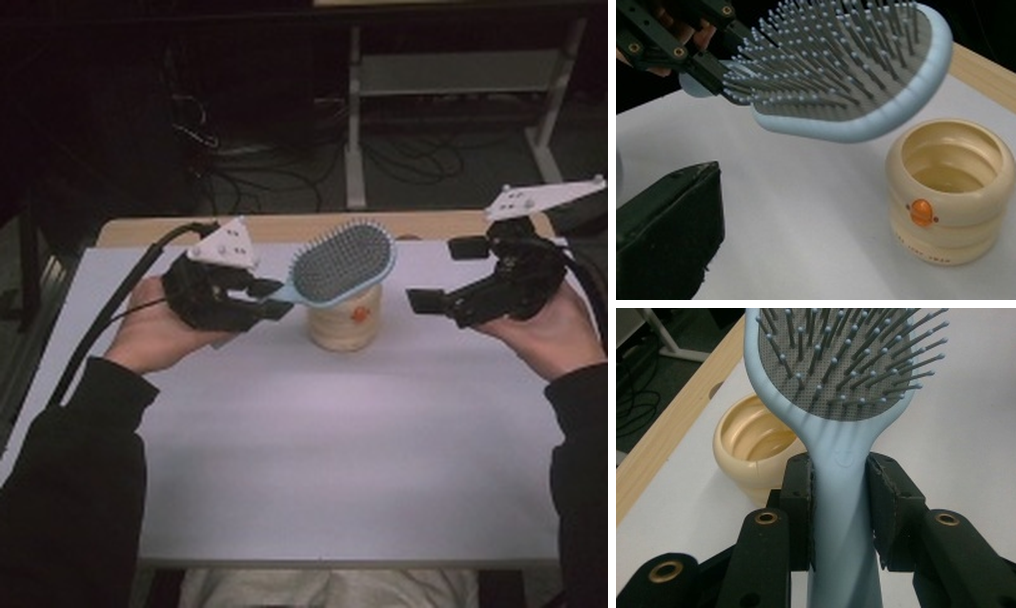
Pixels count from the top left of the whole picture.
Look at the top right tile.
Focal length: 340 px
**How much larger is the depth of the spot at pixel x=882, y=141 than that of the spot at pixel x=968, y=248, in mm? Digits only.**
150

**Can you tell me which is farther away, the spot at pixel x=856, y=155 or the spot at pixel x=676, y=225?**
spot at pixel x=856, y=155

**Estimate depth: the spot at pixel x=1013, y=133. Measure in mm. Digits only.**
388

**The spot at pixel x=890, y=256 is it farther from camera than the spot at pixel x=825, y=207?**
no

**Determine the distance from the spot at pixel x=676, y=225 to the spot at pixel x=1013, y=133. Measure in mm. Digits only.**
414

